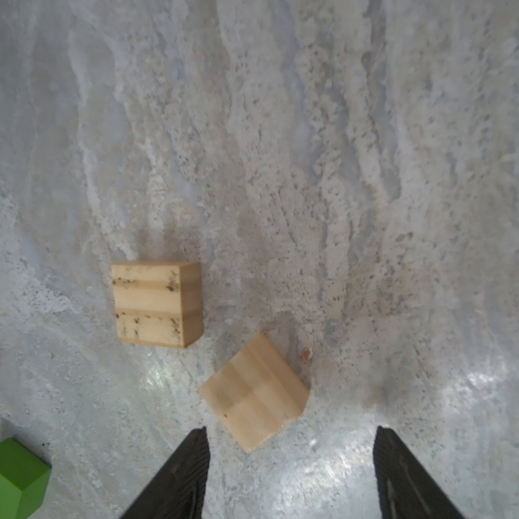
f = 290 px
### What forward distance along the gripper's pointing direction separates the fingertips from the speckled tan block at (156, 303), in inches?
Approx. 1.3 in

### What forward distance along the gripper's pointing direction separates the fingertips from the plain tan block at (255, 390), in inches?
Approx. 0.6 in

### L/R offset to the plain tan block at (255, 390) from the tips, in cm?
Left by 1.1 cm

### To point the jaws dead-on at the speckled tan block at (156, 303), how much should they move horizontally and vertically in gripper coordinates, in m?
Left by 0.048 m, up by 0.031 m

